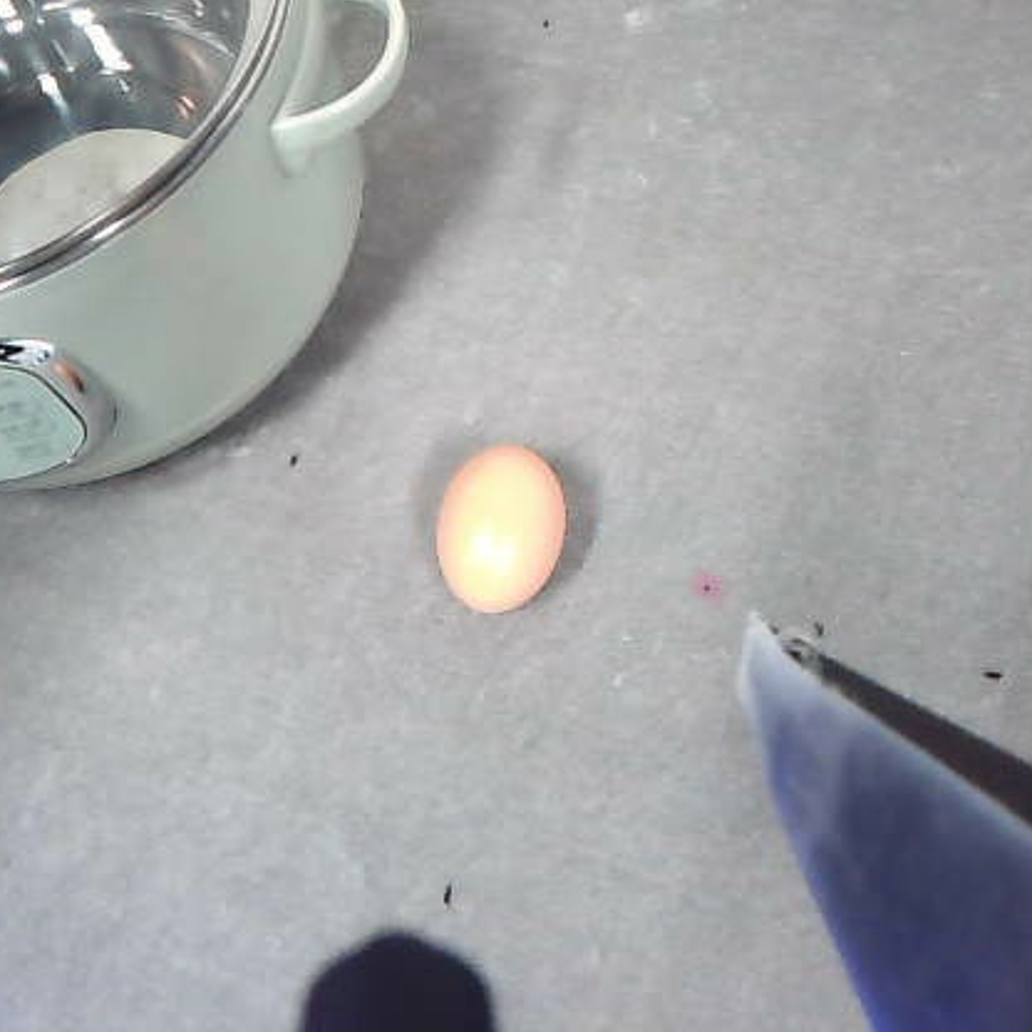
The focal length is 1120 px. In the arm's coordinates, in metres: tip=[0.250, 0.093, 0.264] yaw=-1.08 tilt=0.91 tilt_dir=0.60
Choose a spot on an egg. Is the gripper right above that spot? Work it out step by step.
Egg: pixel (499, 529)
Where the gripper would land: (489, 924)
Error right in the picture ≈ 0.011 m
Error up in the picture ≈ 0.113 m
Picture right, in the arm's axes = (cos(yaw), sin(yaw)) = (cos(-1.08), sin(-1.08)) = (0.471, -0.882)
Picture up, in the arm's axes = (-sin(yaw), cos(yaw)) = (0.882, 0.471)
Move = error right · picture right + error up · picture up = 0.011 · (0.471, -0.882) + 0.113 · (0.882, 0.471) = (0.105, 0.044) m
New position = tip + move = (0.250, 0.093) + (0.105, 0.044) = (0.355, 0.137) m
Length of the move = √(0.105² + 0.044²) = 0.114 m
Lined up (within 0.02 m)? 0.114 ≥ 0.02, so no
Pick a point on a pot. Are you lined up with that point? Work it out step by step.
Pot: pixel (219, 291)
Where the gripper would land: (489, 924)
Error right in the picture ≈ -0.076 m
Error up in the picture ≈ 0.179 m
Picture right, in the arm's axes = (cos(yaw), sin(yaw)) = (cos(-1.08), sin(-1.08)) = (0.471, -0.882)
Picture up, in the arm's axes = (-sin(yaw), cos(yaw)) = (0.882, 0.471)
Move = error right · picture right + error up · picture up = -0.076 · (0.471, -0.882) + 0.179 · (0.882, 0.471) = (0.122, 0.151) m
New position = tip + move = (0.250, 0.093) + (0.122, 0.151) = (0.372, 0.244) m
Length of the move = √(0.122² + 0.151²) = 0.194 m
Lined up (within 0.02 m)? 0.194 ≥ 0.02, so no
